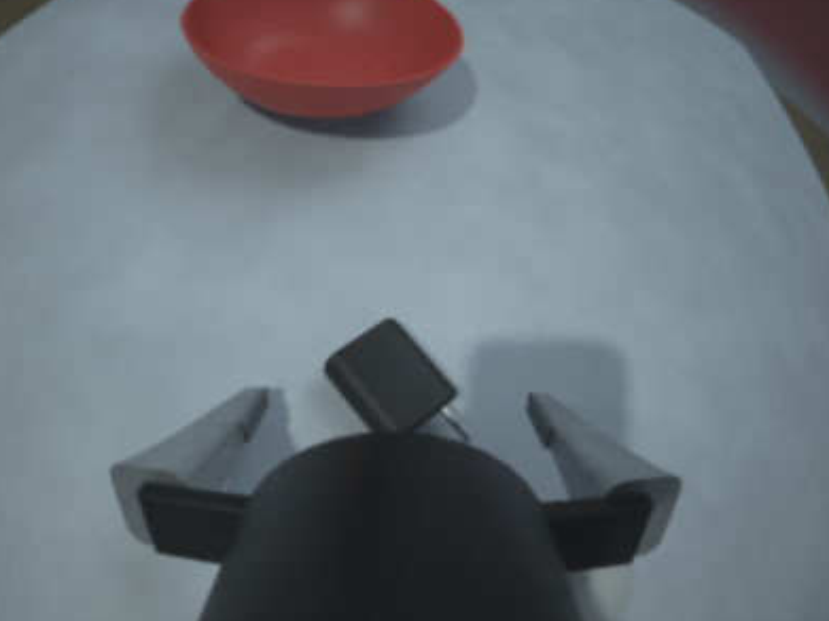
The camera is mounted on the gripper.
- From the jaws, how far left or right is the bowl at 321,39, in cm? Leave out the unit. Count right as positive.
= -5.4
- how should u move the fingers to reach the charger (side, height, depth)
[cm] Leave out the unit. Use signs: + is right and down and forward.
= -0.2, -0.5, 0.5
- From the wrist camera view, is point 325,208 on the gripper's left side? True or false?
= true
- What depth does the camera see point 325,208 at, in cm? Leave out the unit.
= 21.8
- Is point 361,166 right of the gripper or left of it?
= left
- How far does the hand have to reach forward to get level with the bowl, in cm? Leave out the unit.
= 17.6
